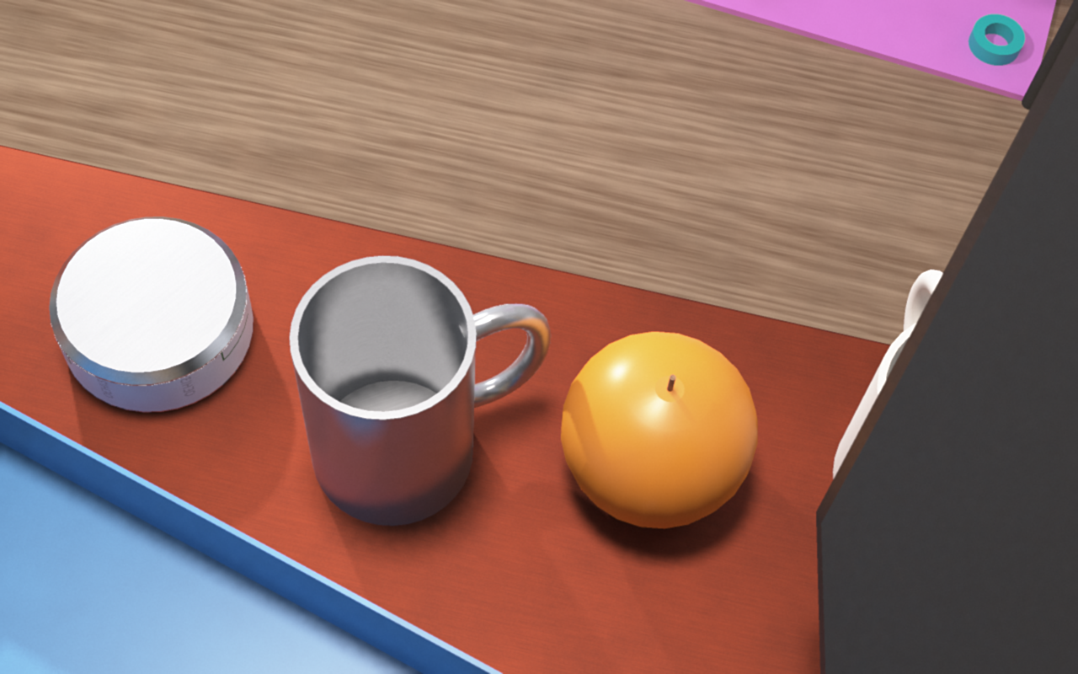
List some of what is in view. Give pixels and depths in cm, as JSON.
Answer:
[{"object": "can", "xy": [152, 313], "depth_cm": 68.4}]

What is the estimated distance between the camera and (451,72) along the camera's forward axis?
1.713 m

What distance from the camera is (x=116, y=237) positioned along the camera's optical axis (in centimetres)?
70.2

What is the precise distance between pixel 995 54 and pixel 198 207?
1203 millimetres

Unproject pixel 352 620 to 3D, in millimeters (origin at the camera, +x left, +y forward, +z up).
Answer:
(75, 635, -114)

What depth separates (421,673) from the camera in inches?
25.46

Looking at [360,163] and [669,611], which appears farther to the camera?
[360,163]

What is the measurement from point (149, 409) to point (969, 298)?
1.327 ft

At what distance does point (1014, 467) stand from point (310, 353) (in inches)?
13.51

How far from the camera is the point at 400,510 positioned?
0.667m

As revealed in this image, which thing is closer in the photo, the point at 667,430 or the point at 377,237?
the point at 667,430

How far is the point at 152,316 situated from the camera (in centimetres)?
68.3

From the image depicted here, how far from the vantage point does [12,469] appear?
2.234 feet

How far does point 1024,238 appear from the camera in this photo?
0.364m

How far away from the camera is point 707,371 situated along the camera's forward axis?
2.101ft

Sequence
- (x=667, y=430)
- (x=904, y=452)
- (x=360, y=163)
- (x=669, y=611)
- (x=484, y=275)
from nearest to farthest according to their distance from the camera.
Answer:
(x=904, y=452) → (x=667, y=430) → (x=669, y=611) → (x=484, y=275) → (x=360, y=163)

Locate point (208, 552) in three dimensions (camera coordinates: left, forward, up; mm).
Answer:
(138, 661, -90)

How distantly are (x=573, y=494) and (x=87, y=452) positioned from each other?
0.206 metres
